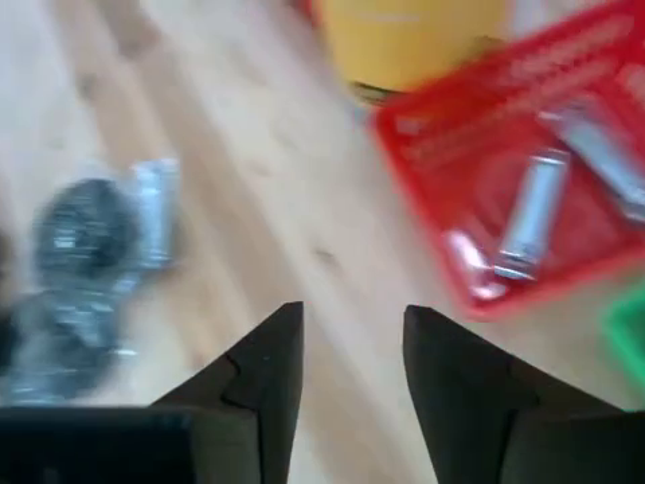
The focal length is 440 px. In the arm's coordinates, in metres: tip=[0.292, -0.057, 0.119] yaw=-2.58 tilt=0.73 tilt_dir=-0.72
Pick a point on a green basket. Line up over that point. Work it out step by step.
Green basket: pixel (626, 321)
Going straight down, the gripper lands at: (393, 360)
Offset right in the picture ≈ 0.092 m
Offset up in the picture ≈ 0.008 m
Picture right, in the arm's axes = (cos(yaw), sin(yaw)) = (cos(-2.58), sin(-2.58)) = (-0.846, -0.533)
Picture up, in the arm's axes = (-sin(yaw), cos(yaw)) = (0.533, -0.846)
Move = offset right · picture right + offset up · picture up = 0.092 · (-0.846, -0.533) + 0.008 · (0.533, -0.846) = (-0.074, -0.056) m
Goal = tip + move = (0.292, -0.057) + (-0.074, -0.056) = (0.218, -0.113) m
Distance to move = √((-0.074)² + (-0.056)²) = 0.093 m
Lined up to begin with (within 0.02 m)? 0.093 ≥ 0.02, so no
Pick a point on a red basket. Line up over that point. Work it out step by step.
Red basket: pixel (644, 53)
Going straight down, the gripper lands at: (393, 360)
Offset right in the picture ≈ 0.136 m
Offset up in the picture ≈ 0.145 m
Picture right, in the arm's axes = (cos(yaw), sin(yaw)) = (cos(-2.58), sin(-2.58)) = (-0.846, -0.533)
Picture up, in the arm's axes = (-sin(yaw), cos(yaw)) = (0.533, -0.846)
Move = offset right · picture right + offset up · picture up = 0.136 · (-0.846, -0.533) + 0.145 · (0.533, -0.846) = (-0.038, -0.195) m
Goal = tip + move = (0.292, -0.057) + (-0.038, -0.195) = (0.254, -0.252) m
Distance to move = √((-0.038)² + (-0.195)²) = 0.199 m
Lined up to begin with (within 0.02 m)? 0.199 ≥ 0.02, so no
